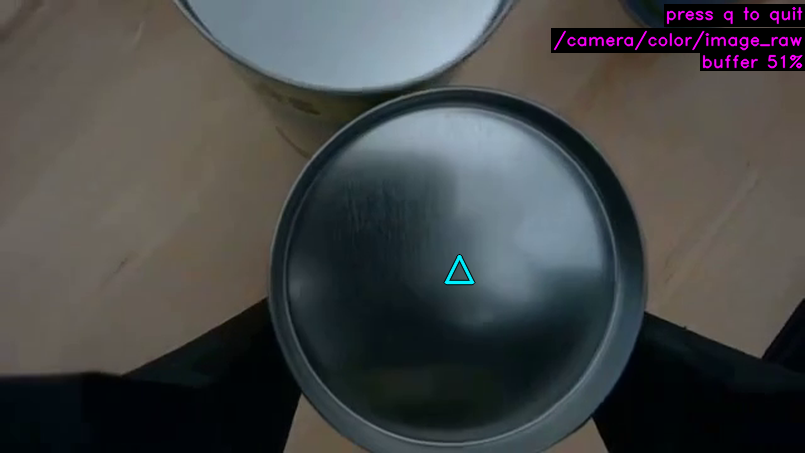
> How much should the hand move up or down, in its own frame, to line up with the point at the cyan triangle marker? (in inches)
1 up
